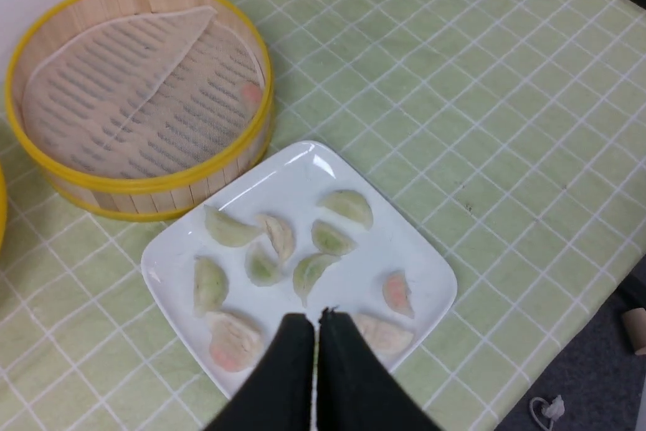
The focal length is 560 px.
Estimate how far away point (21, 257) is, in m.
0.534
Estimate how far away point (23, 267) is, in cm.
53.0
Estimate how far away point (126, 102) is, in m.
0.588
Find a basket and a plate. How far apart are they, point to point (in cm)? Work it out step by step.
Basket: pixel (141, 73), depth ≈ 60.7 cm
Plate: pixel (285, 185), depth ≈ 57.8 cm
Gap across the image ≈ 19.8 cm
Depth gap = 60.7 - 57.8 = 2.9 cm
Distance = √(gap across the image² + depth gap²) = √(19.8² + 2.9²) = 20.0 cm
